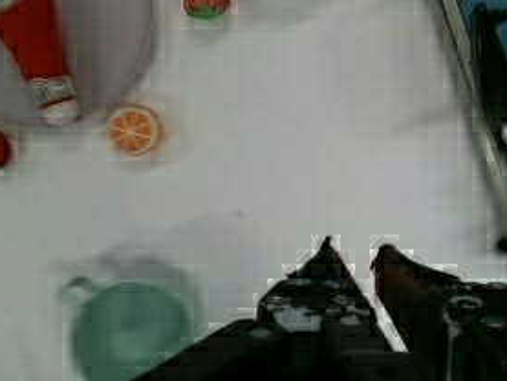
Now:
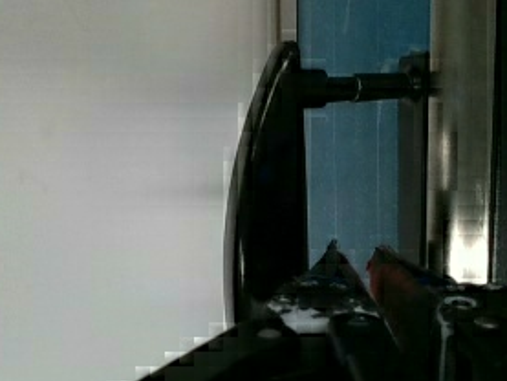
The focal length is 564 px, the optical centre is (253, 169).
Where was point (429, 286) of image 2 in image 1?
on the gripper
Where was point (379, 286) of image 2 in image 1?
on the gripper
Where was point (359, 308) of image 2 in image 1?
on the gripper
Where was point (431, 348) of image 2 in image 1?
on the gripper
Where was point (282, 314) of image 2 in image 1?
on the gripper
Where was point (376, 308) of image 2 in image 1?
on the gripper
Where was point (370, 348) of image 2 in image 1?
on the gripper
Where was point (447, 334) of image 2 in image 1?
on the gripper
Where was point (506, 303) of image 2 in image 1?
on the gripper
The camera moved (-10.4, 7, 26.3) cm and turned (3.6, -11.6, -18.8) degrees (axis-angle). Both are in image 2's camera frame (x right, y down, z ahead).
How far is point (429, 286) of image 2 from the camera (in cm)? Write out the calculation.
In image 1: it moves with the camera, so can't triangulate
Depth by eye ≈ 13.7 cm
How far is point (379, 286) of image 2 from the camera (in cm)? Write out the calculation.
In image 1: it moves with the camera, so can't triangulate
Depth by eye ≈ 16.7 cm
